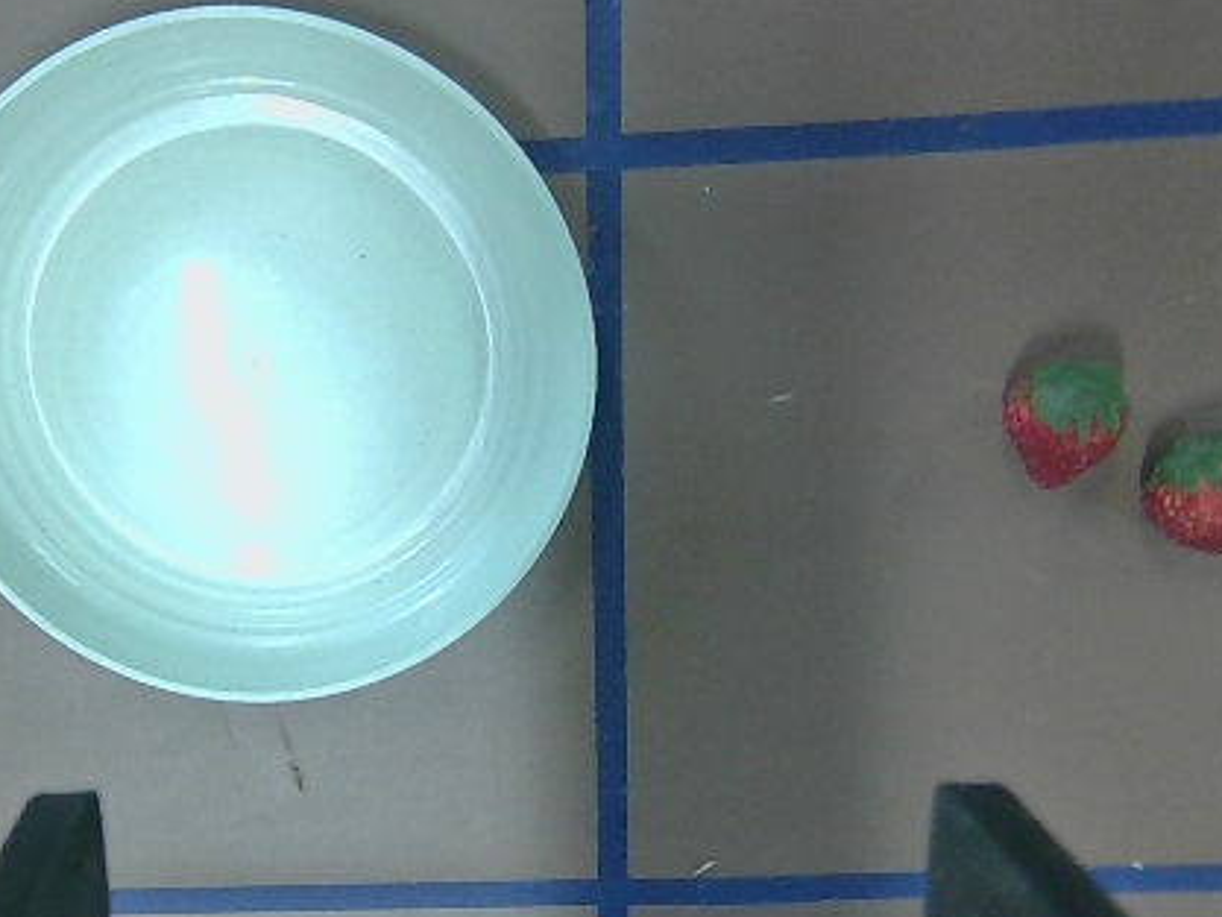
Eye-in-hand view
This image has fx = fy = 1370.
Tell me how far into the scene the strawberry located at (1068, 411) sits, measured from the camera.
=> ~37.3 cm
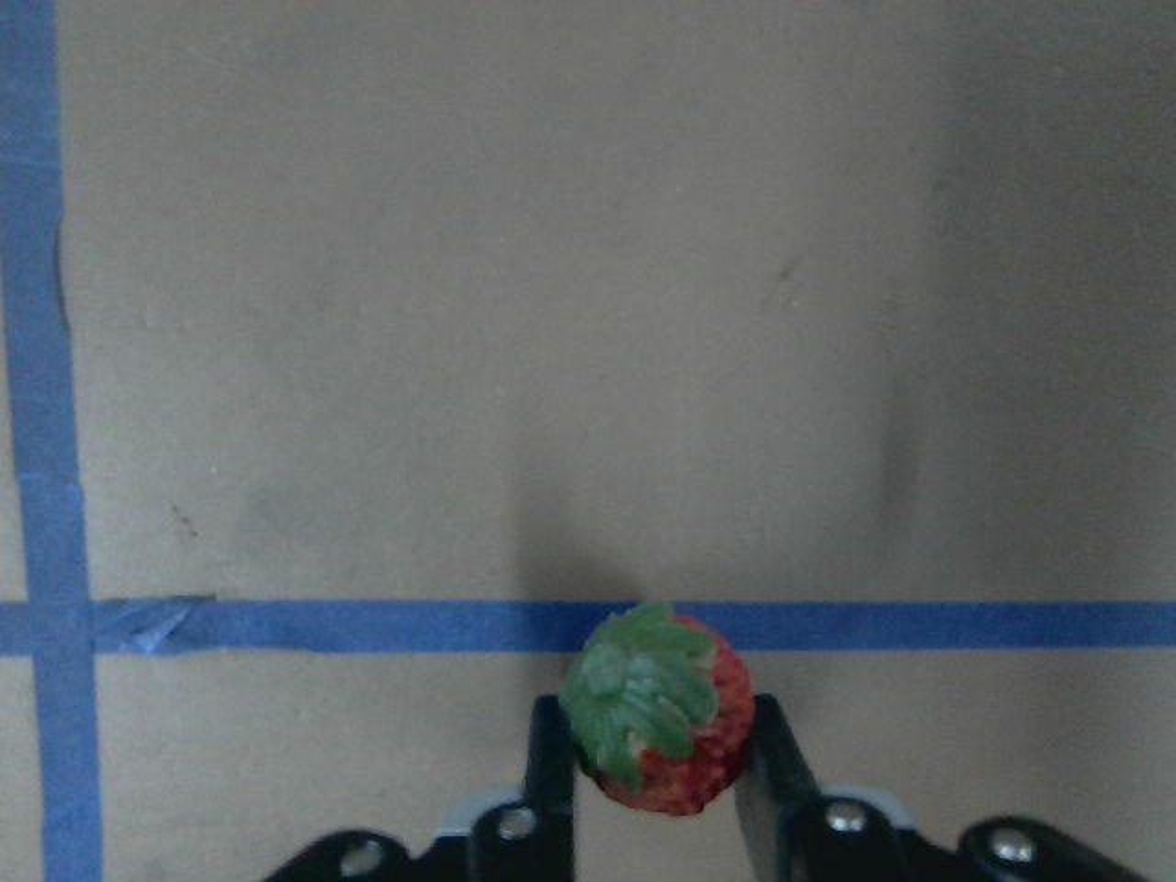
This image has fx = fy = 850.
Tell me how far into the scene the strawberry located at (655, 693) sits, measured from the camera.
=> ~13.3 cm
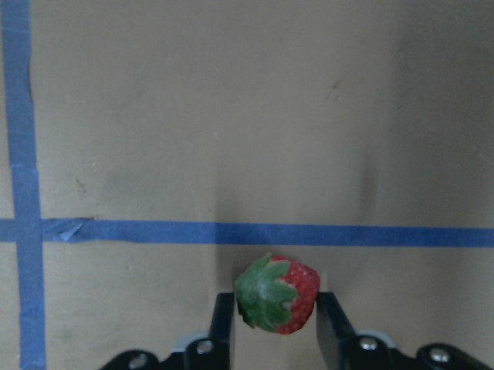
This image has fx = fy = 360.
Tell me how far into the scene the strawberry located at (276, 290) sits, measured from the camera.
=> ~13.4 cm
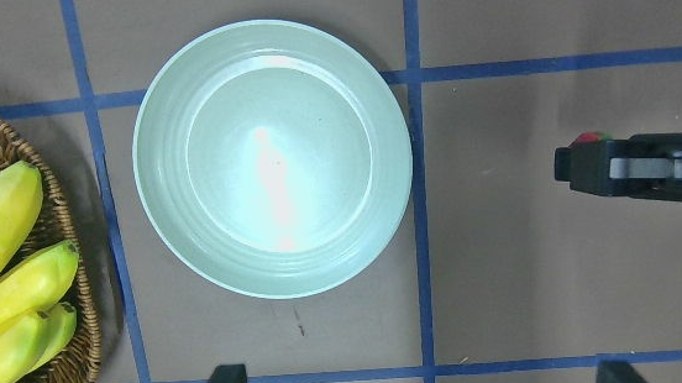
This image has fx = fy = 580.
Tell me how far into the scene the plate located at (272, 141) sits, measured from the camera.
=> ~41.7 cm
